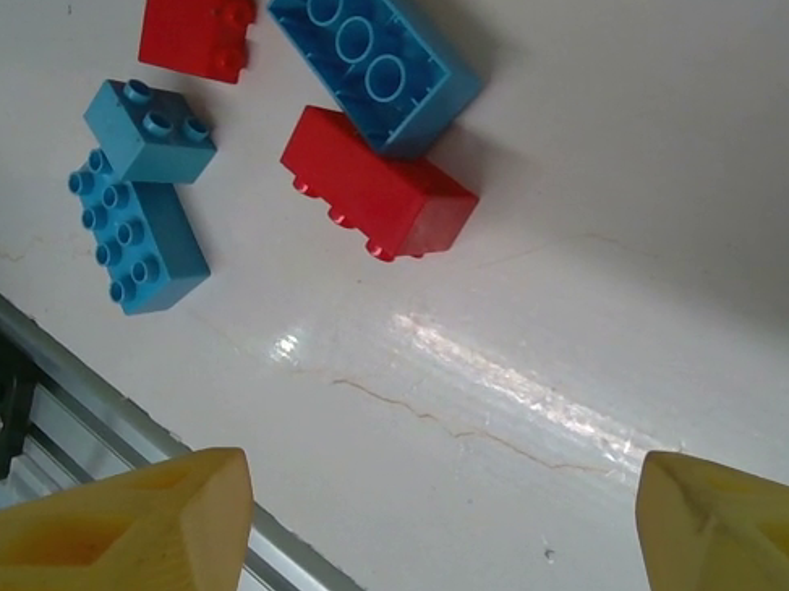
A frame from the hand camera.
### Turning the camera which way, left or right, would succeed in moving the small blue brick @ <153, 130> toward the centre of the frame?
left

### Trimming the picture from its right side, which would disappear sooner: the small red cube @ <195, 28> or the red block @ <379, 182>?
the red block

### If you cropped inward from the left edge of this photo, which would be cut off first, the red block @ <379, 182> or the small blue brick @ <153, 130>?
the small blue brick

### To make the large blue brick @ <375, 36> bump the small red cube @ <195, 28> by a sideways shove, should the shove go leftward or rightward, as the camera sees it?
leftward

### For a viewer looking at a mirror reflection of this photo, which item sits on the left-hand side, the large blue brick @ <375, 36> or the longer blue brick @ <136, 224>?
the large blue brick

